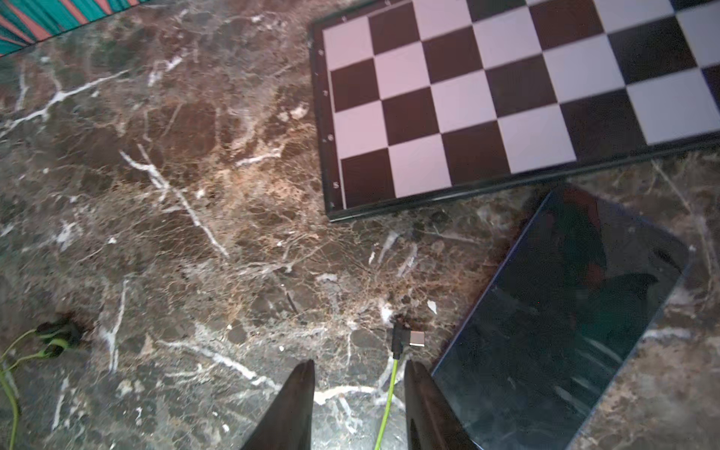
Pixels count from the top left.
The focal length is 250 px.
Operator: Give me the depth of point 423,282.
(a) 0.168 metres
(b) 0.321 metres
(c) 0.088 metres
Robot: a
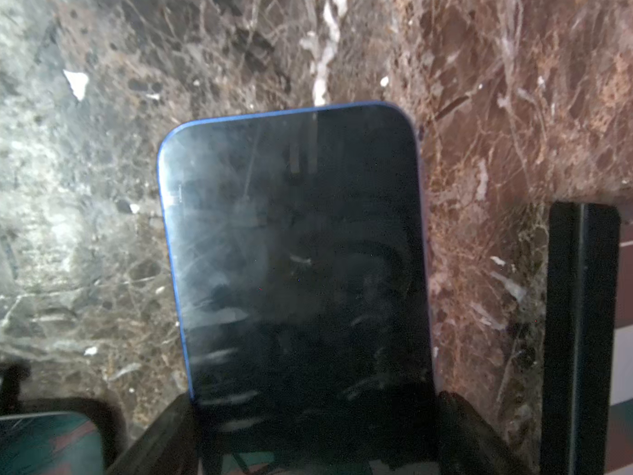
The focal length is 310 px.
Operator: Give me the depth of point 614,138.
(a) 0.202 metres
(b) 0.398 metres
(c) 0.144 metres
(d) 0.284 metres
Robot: c
